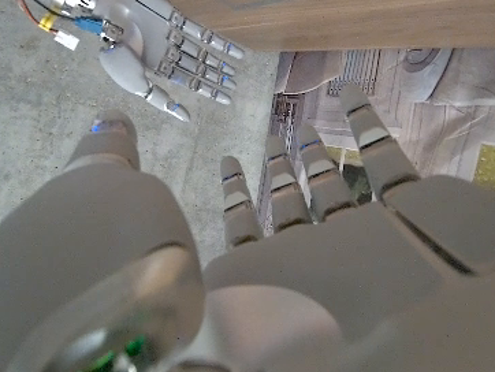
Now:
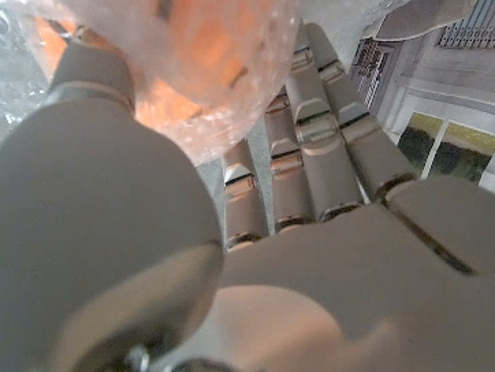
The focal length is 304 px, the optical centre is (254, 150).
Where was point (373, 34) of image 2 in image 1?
[283, 90]
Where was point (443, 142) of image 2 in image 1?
[345, 164]
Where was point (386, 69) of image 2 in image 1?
[296, 115]
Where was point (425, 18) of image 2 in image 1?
[316, 75]
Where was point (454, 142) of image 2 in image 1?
[352, 163]
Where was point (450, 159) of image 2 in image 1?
[352, 175]
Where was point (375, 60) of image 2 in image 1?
[287, 110]
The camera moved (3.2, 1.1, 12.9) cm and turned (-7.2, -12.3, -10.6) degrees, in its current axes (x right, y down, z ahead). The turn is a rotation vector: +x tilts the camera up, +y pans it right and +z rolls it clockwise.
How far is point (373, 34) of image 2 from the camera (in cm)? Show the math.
Match in image 1: (283, 90)
Lens distortion: small, but non-square pixels can throw off triangulation
Estimated depth ~ 71.3 cm
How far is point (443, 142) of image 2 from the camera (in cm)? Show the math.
Match in image 1: (345, 164)
Lens distortion: small
Without the rotation = (345, 164) rotated by (7.2, 12.3, 10.6) degrees = (421, 150)
Parallax in x = 421 - 443 = -22 px
Pixels from centre = 421 - 254 = 167 px
Depth = (focal length * move right - pixels from centre * move ahead) / parallax = (304 * 3.2 - 167 * 12.9) / (-22) = (972.8 - 2154.3) / (-22) = -1181.5 / (-22) = 53.7 cm
